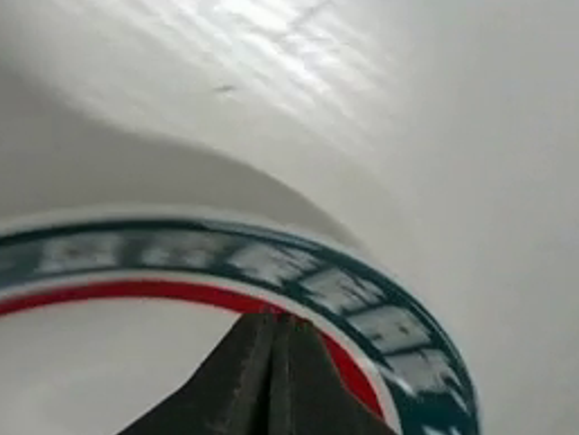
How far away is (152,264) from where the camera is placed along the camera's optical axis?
17.6 cm

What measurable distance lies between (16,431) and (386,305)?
0.09 m

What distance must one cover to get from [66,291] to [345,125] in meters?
0.06

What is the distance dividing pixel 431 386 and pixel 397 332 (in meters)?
0.02

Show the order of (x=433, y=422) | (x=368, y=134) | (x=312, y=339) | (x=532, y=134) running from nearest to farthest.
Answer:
(x=312, y=339), (x=368, y=134), (x=532, y=134), (x=433, y=422)

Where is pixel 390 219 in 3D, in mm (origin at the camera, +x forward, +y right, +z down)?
(198, 23, 1)

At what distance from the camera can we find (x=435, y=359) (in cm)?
22.0

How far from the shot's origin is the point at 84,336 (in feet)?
0.58

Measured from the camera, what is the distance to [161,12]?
0.15 meters

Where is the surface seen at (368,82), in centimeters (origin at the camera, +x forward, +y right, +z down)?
(17.8, 1.6, -2.7)

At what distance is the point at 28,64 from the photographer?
14.8cm

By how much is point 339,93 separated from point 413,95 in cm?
1.8

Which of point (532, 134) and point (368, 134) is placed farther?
point (532, 134)

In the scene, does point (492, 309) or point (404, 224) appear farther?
point (492, 309)

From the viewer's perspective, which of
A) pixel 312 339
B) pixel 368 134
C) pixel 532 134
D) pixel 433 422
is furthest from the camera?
pixel 433 422

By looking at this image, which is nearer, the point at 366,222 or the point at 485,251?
the point at 366,222

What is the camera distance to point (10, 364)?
0.17m

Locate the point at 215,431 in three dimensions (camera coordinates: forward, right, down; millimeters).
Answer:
(93, -8, 23)

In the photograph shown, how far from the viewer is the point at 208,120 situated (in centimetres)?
16.7

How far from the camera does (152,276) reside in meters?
0.18

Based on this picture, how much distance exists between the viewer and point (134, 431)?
0.09 metres

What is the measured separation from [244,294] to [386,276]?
3.6 centimetres

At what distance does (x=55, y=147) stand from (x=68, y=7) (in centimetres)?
2.5
